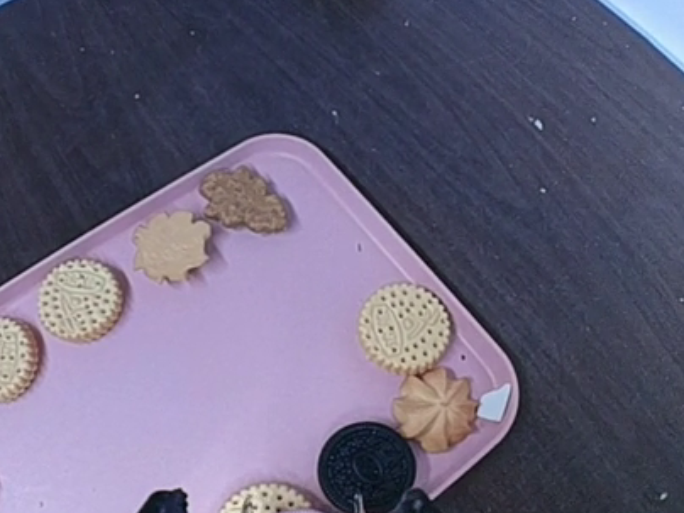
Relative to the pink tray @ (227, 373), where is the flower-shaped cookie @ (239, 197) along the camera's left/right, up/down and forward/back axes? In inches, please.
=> 0.1 in right, then 3.5 in up, then 1.6 in forward
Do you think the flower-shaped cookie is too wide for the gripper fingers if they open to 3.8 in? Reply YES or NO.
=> NO
